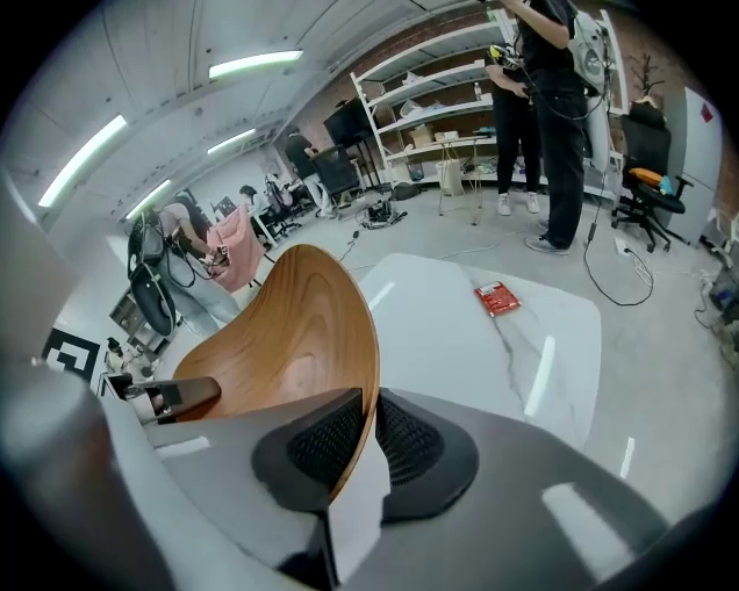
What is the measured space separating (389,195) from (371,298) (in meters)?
2.857

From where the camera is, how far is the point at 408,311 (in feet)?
1.064

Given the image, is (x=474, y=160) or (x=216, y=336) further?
(x=474, y=160)

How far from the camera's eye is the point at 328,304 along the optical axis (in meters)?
0.188

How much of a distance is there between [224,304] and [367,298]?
51.58 inches

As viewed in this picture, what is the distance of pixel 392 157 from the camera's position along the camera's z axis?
86.76 inches

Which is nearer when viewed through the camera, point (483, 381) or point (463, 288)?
point (483, 381)

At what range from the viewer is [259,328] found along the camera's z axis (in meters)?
0.209

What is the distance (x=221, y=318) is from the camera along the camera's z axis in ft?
3.646

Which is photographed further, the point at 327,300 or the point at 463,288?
the point at 463,288

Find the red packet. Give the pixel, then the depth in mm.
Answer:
(500, 300), 263 mm

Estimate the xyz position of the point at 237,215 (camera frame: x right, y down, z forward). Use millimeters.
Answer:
(-1366, -844, 1493)

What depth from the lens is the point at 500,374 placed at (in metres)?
0.193

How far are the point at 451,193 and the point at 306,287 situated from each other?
7.555 ft

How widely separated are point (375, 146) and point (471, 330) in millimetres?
3690

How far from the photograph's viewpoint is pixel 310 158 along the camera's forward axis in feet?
5.997

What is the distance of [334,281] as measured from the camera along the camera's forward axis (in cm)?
17.8

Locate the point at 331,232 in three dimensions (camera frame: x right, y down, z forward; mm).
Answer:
(-498, -832, 2234)
